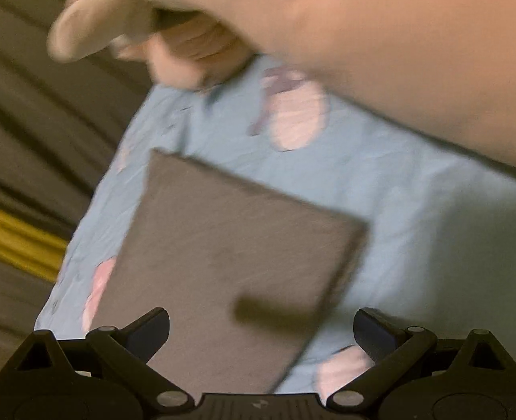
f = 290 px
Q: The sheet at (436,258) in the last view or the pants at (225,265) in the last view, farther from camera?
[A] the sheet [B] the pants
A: [B] the pants
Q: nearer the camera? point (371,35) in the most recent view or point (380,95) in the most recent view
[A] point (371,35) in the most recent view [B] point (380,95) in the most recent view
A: [A] point (371,35) in the most recent view
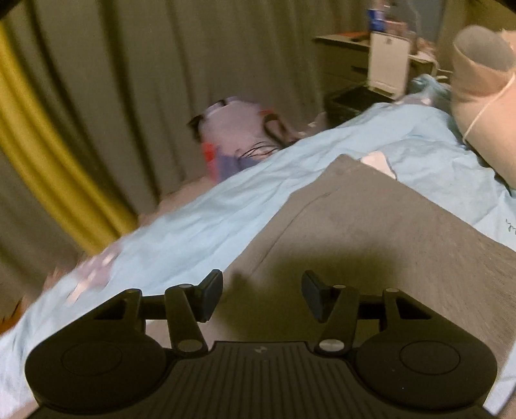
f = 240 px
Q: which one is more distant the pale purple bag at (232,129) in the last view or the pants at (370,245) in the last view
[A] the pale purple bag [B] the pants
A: [A] the pale purple bag
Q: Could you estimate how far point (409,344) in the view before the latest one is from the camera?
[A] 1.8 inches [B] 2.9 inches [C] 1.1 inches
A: [B] 2.9 inches
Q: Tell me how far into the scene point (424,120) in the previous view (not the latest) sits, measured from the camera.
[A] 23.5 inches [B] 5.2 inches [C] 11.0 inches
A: [B] 5.2 inches
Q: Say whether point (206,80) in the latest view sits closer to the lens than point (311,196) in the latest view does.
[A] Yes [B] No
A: [B] No
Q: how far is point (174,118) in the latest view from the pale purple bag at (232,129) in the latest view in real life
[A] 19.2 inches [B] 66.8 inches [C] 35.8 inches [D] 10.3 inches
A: [D] 10.3 inches
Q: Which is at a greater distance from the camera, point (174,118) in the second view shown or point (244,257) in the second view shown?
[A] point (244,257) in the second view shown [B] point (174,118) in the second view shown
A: [B] point (174,118) in the second view shown
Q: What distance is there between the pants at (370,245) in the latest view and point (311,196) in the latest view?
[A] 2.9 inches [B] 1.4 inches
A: [A] 2.9 inches
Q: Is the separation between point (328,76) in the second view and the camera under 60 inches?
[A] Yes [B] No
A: [A] Yes
